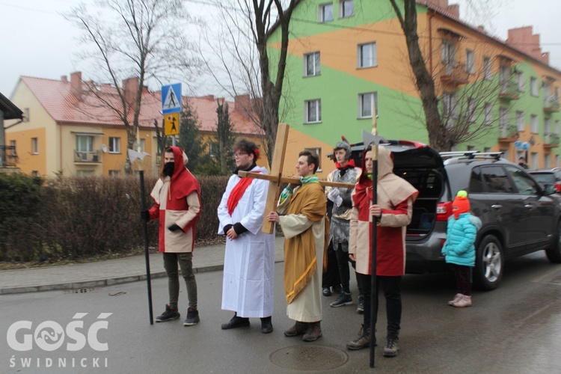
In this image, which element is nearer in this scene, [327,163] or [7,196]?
[7,196]

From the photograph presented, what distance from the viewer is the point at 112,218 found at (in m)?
10.6

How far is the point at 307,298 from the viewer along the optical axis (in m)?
5.03

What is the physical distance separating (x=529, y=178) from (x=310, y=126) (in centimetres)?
2402

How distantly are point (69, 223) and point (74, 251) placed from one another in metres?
0.61

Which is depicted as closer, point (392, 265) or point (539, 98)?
point (392, 265)

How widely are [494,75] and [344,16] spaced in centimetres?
1530

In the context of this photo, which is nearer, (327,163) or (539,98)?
(327,163)

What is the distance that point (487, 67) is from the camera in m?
16.2

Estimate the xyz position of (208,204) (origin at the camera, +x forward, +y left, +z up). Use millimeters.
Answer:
(12570, 1872, -456)

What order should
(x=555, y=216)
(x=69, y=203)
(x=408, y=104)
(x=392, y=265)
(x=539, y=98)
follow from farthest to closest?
(x=539, y=98)
(x=408, y=104)
(x=69, y=203)
(x=555, y=216)
(x=392, y=265)

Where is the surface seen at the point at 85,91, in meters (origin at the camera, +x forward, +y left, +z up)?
(32.47, 13.05, 6.39)

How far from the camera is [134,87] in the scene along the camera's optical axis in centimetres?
3275

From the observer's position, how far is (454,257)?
20.2 feet

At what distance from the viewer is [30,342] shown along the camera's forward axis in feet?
17.1

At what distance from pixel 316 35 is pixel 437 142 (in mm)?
18864

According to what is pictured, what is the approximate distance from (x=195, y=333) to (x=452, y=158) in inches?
171

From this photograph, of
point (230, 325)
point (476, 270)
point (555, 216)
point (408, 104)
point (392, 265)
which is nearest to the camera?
point (392, 265)

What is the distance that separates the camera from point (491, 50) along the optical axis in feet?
59.0

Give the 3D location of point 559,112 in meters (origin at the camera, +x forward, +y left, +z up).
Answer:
(44.62, -25.73, 6.85)

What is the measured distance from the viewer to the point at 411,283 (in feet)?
25.1

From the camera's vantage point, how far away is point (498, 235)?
7.05 meters

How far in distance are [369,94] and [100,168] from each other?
29.1m
